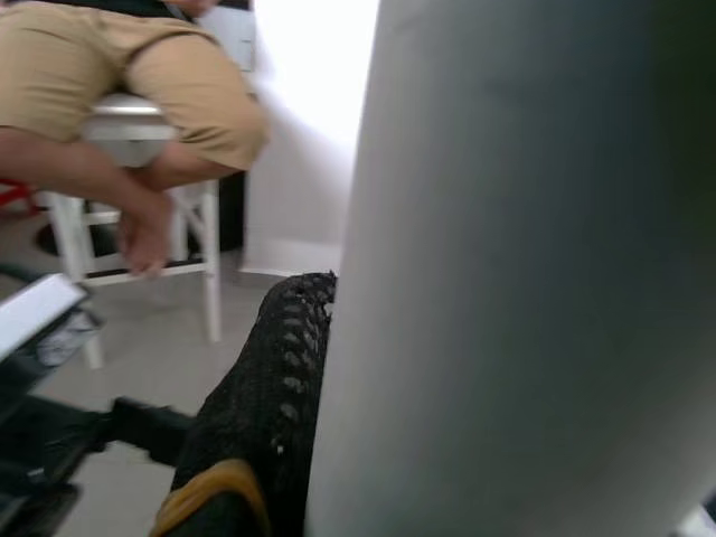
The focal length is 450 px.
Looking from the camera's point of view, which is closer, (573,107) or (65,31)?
(573,107)

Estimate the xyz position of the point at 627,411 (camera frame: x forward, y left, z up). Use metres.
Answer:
(0.057, -0.034, -0.018)

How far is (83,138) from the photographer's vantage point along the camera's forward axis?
790 millimetres

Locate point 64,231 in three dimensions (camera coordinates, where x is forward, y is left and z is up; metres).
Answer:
(0.941, 0.635, 0.083)

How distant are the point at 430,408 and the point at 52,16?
0.957 meters

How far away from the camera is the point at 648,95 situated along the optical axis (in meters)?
0.043

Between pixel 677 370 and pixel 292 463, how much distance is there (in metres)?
0.050

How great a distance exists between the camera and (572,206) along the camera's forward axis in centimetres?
4.7

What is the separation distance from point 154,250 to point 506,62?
0.937 meters

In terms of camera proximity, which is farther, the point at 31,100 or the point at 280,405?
the point at 31,100

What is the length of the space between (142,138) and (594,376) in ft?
3.046

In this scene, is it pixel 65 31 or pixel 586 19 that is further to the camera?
pixel 65 31

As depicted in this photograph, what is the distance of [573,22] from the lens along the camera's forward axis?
1.72 inches

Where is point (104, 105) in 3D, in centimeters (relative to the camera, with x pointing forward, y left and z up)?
(79.8, 46.7, 29.6)

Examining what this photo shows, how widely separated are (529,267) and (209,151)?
88.3cm

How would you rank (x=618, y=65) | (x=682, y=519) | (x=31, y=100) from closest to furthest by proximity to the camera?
(x=618, y=65) < (x=682, y=519) < (x=31, y=100)

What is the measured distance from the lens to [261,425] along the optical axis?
60 millimetres

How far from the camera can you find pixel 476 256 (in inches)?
1.99

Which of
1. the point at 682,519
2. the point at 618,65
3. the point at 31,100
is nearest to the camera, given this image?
the point at 618,65

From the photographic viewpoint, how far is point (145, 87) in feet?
2.658

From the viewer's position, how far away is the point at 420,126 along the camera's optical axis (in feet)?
0.168

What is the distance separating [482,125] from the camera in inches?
1.85
